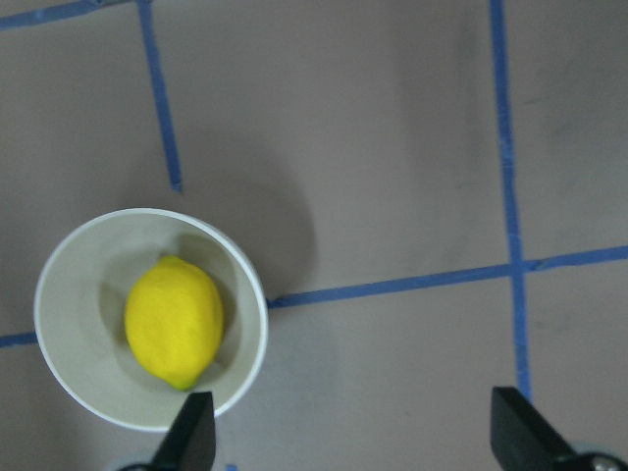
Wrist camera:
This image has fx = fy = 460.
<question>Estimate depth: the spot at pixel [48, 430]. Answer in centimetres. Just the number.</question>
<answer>38.9</answer>
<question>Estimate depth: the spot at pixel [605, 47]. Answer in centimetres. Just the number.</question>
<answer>31.2</answer>
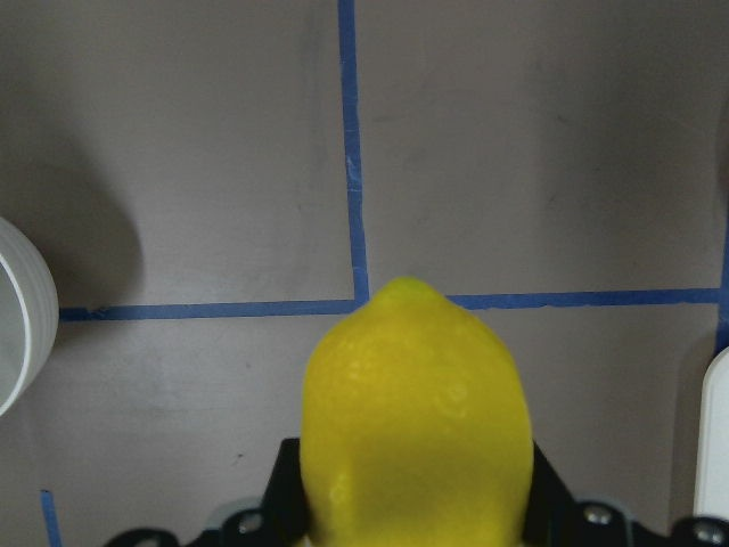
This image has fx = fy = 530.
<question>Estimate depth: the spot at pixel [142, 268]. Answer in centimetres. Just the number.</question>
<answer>35.6</answer>
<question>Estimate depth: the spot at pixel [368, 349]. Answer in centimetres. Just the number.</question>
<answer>12.4</answer>
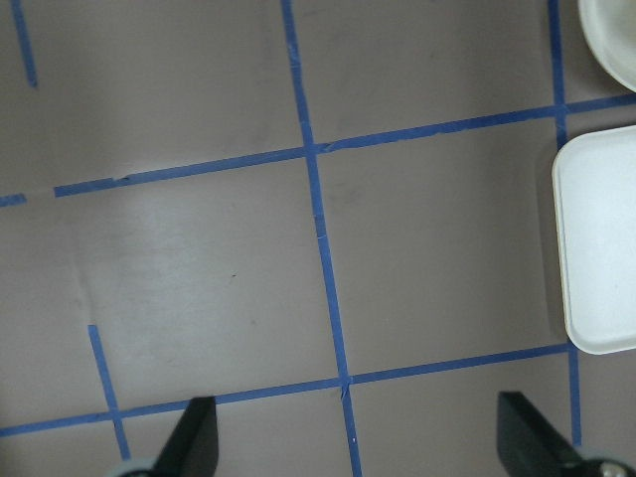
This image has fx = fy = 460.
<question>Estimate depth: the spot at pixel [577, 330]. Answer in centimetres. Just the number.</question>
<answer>47.1</answer>
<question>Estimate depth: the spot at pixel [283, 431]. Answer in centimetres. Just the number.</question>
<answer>49.6</answer>
